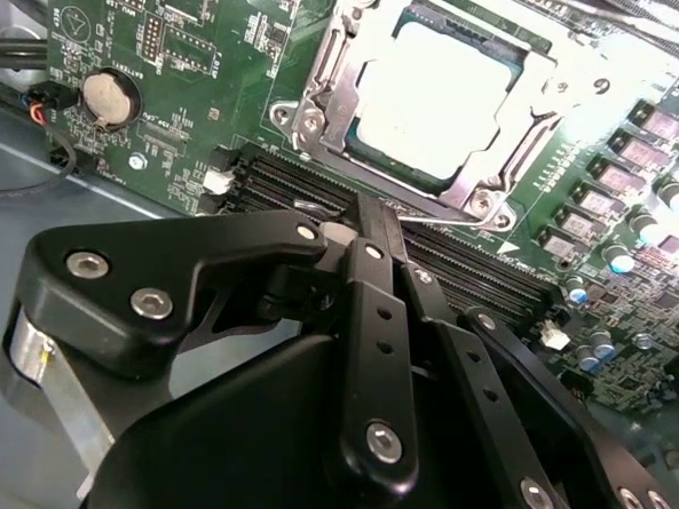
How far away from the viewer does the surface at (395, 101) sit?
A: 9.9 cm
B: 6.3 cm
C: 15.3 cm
C
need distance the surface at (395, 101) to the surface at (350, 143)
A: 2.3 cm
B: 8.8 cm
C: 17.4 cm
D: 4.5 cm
A
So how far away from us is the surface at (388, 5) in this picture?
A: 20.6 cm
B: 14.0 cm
B
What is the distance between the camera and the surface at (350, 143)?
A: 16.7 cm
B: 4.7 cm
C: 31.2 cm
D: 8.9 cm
A
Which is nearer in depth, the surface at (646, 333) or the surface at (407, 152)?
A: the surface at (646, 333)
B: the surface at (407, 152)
B
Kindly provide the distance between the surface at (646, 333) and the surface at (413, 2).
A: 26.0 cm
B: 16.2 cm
B
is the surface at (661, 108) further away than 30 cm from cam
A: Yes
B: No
B
